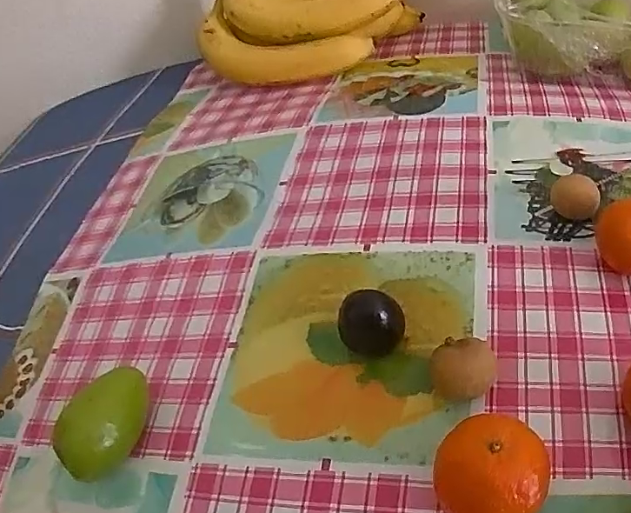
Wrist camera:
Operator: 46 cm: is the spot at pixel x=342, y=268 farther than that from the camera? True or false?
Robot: False
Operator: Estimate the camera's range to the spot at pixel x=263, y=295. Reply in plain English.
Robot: Depth: 27.5 cm.
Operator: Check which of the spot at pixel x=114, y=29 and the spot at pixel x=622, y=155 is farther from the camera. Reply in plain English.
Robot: Farther: the spot at pixel x=114, y=29
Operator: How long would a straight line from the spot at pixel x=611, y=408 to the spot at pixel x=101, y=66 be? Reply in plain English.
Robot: I'd say 66.6 cm.
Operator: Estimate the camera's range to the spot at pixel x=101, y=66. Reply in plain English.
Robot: I'd estimate 61.9 cm.
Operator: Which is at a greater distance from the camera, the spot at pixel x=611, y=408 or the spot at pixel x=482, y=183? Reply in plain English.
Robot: The spot at pixel x=482, y=183 is farther.
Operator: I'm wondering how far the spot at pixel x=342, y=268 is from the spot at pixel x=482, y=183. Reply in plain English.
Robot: Somewhere around 9.8 cm.
